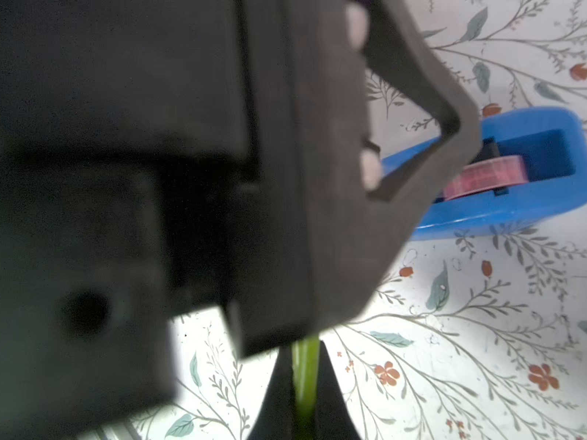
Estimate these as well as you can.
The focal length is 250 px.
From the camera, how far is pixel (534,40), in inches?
I'd estimate 6.4 inches.
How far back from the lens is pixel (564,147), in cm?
Roughly 11.4 centimeters.
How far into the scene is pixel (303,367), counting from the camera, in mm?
72 millimeters, roughly.
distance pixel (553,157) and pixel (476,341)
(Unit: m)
About 0.110 meters apart.
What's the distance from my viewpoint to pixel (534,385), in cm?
About 14.2 centimeters from the camera.
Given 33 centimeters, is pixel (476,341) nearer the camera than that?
Yes.
